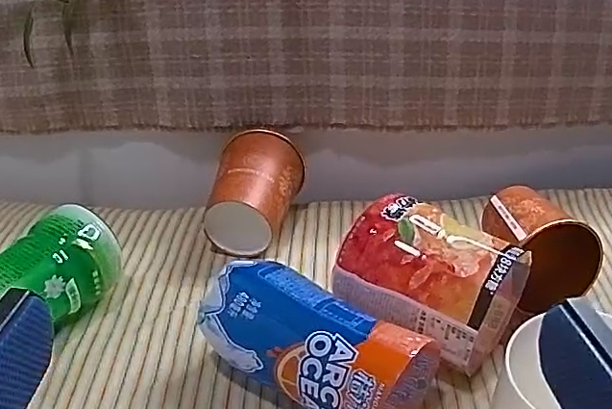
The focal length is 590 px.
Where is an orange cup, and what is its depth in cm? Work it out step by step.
Location: (256, 188)
Opposite edges: (214, 182), (292, 205)
Apparent size = √((292 − 214)² + (205 − 182)²) = 81 px
True size ≈ 6.0 cm
Depth = focal length × true size ÷ apparent size = 590 × 6.0 ÷ 81 = 43.7 cm
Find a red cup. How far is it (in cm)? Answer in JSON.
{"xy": [428, 284], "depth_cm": 29.8}
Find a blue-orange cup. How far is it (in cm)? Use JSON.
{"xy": [318, 366], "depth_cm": 26.6}
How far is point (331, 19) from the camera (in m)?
0.454
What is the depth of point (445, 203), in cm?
49.0
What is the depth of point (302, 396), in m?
0.271
